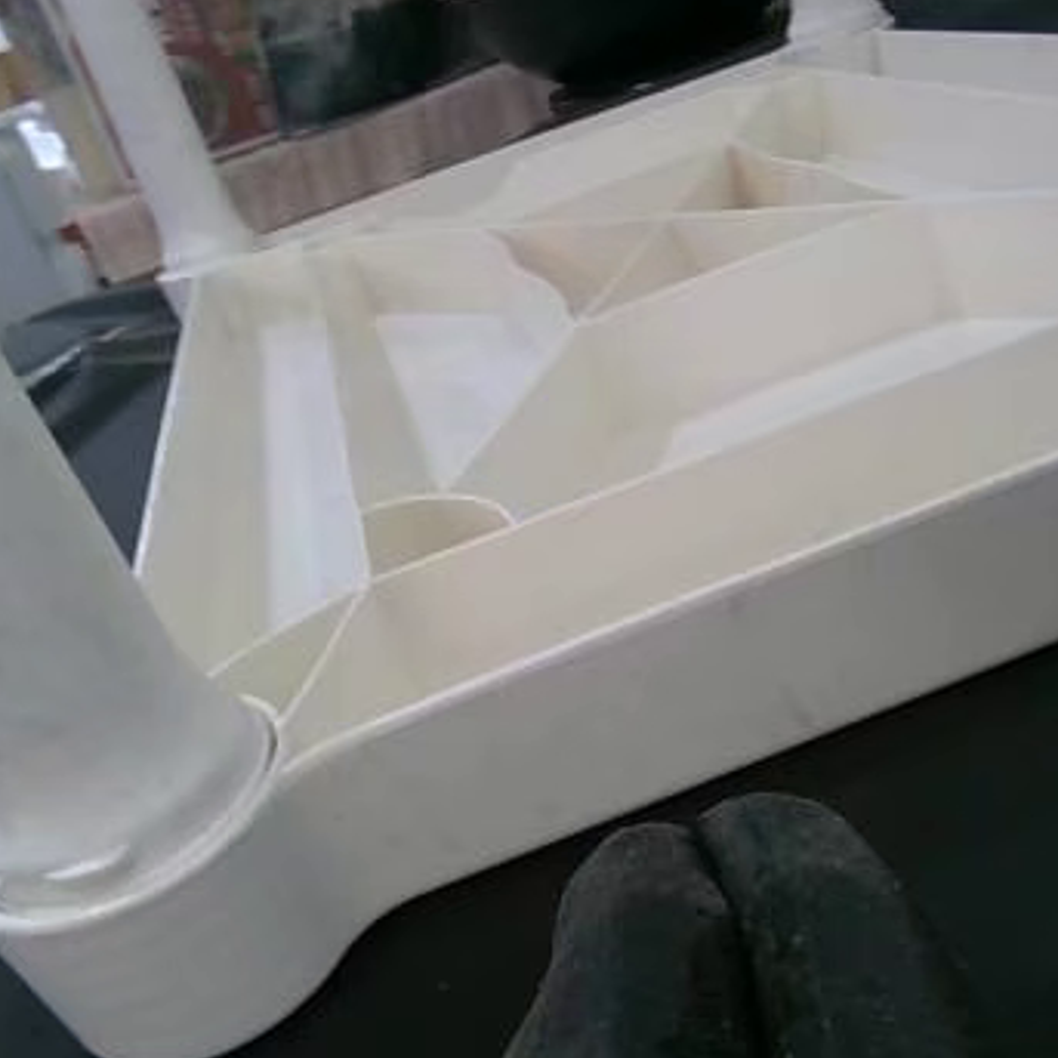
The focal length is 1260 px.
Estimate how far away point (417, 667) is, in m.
0.204
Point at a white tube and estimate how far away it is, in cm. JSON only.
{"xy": [202, 229], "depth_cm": 55.6}
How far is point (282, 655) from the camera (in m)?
0.198
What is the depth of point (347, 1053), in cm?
18.8
